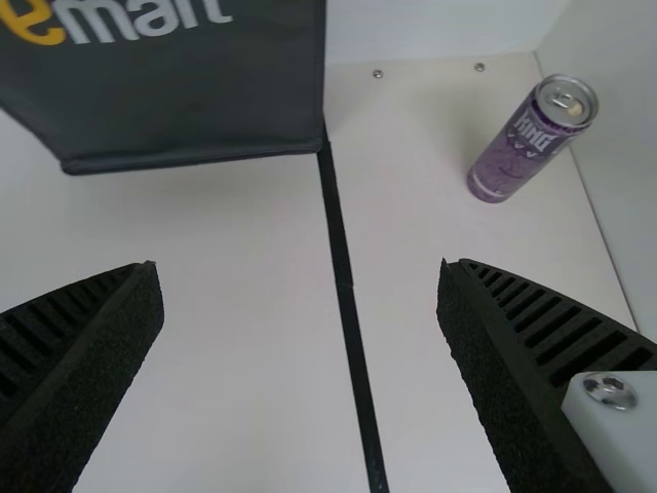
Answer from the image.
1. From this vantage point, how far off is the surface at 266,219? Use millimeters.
452 millimeters
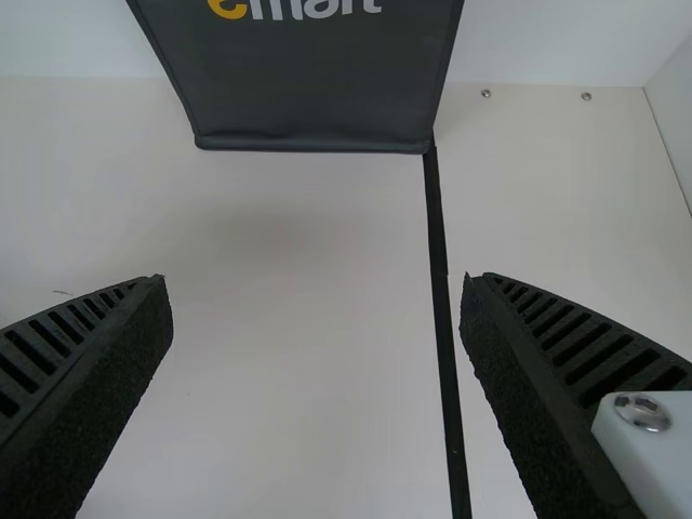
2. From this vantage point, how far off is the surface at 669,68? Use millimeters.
545 millimeters
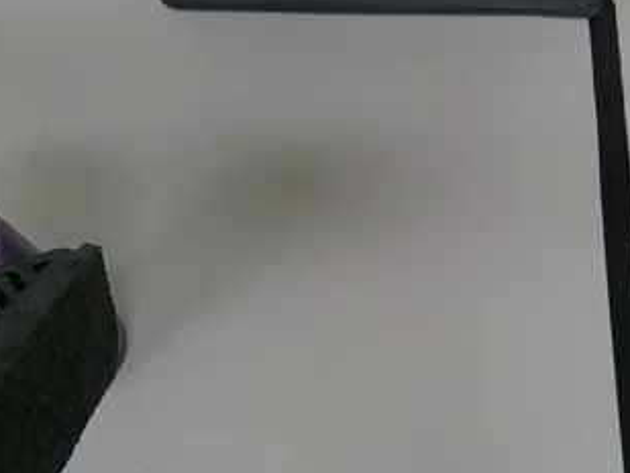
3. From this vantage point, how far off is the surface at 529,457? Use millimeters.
411 millimeters
